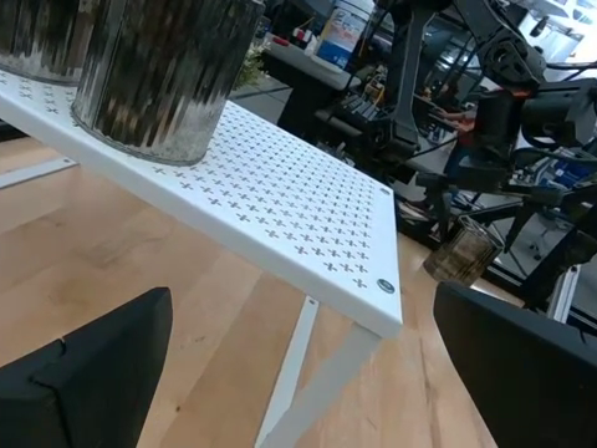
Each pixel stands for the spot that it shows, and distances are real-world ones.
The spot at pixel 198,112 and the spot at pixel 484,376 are 16.7 centimetres apart.
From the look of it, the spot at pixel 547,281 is 72.8 centimetres from the camera.
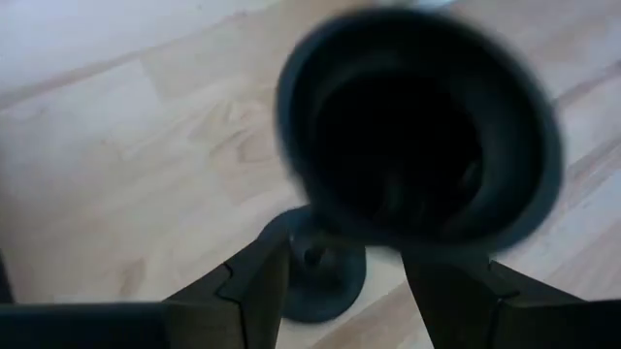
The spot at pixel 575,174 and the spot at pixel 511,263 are 8.7 centimetres apart.
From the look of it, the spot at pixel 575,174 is 22.2 centimetres from the camera.
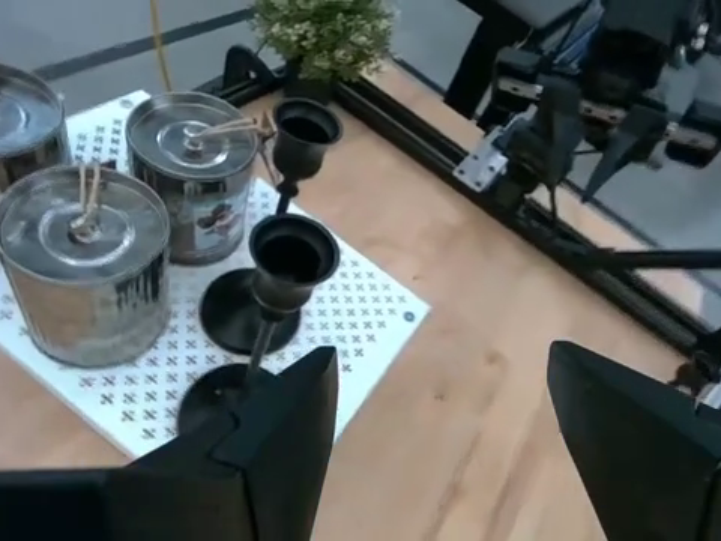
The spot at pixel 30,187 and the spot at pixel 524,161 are 57.0 centimetres apart.
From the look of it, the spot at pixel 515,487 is 47.6 centimetres from the camera.
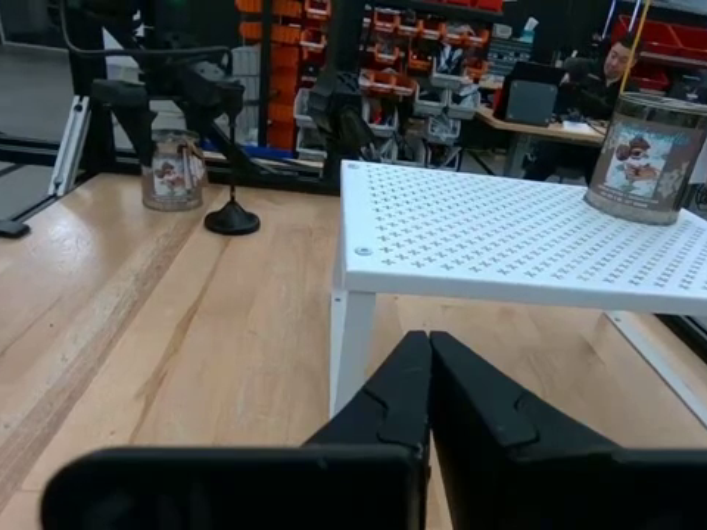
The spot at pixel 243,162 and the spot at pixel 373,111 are 178.3 centimetres apart.
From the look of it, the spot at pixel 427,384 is 7.8 centimetres from the camera.
